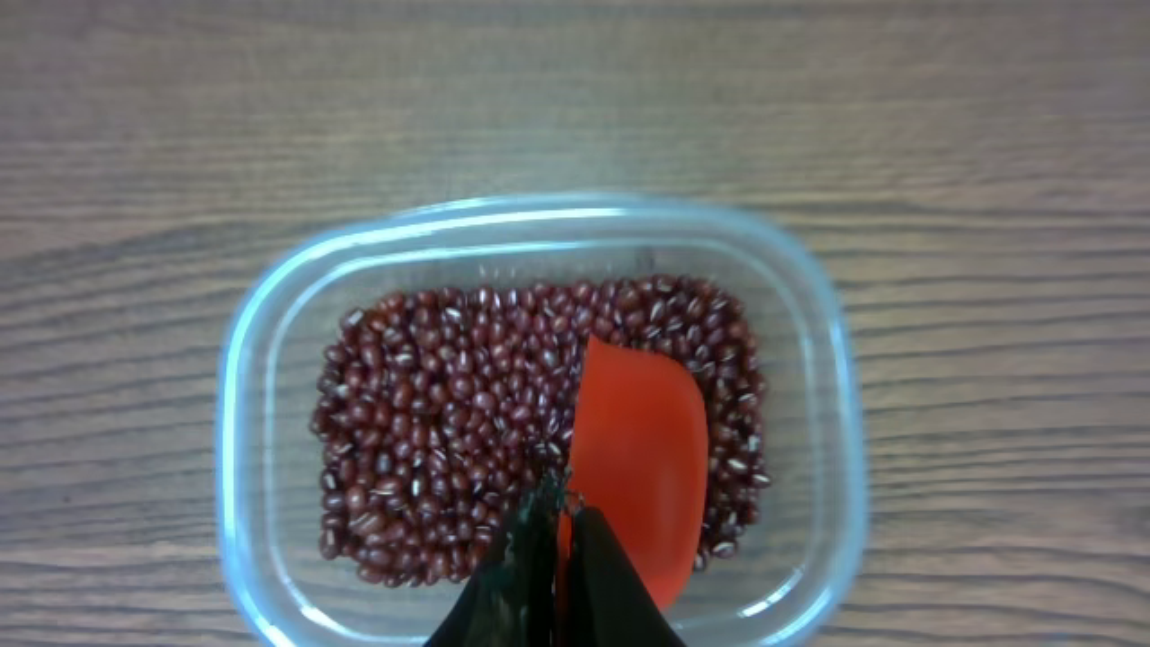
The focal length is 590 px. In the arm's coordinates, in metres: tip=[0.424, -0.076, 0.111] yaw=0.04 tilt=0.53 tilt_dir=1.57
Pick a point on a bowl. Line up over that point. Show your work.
Bowl: at (500, 241)
Going straight down, the gripper lands at: (564, 463)
Gap right in the image ≈ -0.018 m
Gap up in the image ≈ 0.061 m
Image right, in the arm's axes = (cos(yaw), sin(yaw)) = (cos(0.04), sin(0.04)) = (0.999, 0.040)
Image up, in the arm's axes = (-sin(yaw), cos(yaw)) = (-0.040, 0.999)
Move = gap right * image right + gap up * image up = -0.018 * (0.999, 0.040) + 0.061 * (-0.040, 0.999) = (-0.020, 0.060) m
New position = tip + move = (0.424, -0.076) + (-0.020, 0.060) = (0.404, -0.016) m
Length of the move = sqrt((-0.020)^2 + 0.060^2) = 0.063 m
Lined up before moving (within 0.02 m)? 0.063 >= 0.02, so no
